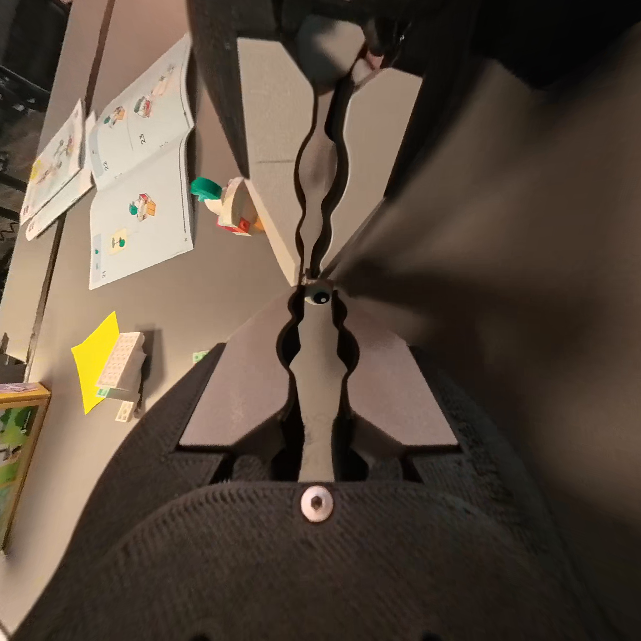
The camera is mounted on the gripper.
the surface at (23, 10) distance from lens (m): 1.284
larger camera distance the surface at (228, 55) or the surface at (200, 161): surface at (200, 161)
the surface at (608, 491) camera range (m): 0.101
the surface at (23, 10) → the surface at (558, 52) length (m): 2.350
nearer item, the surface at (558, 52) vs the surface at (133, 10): surface at (558, 52)
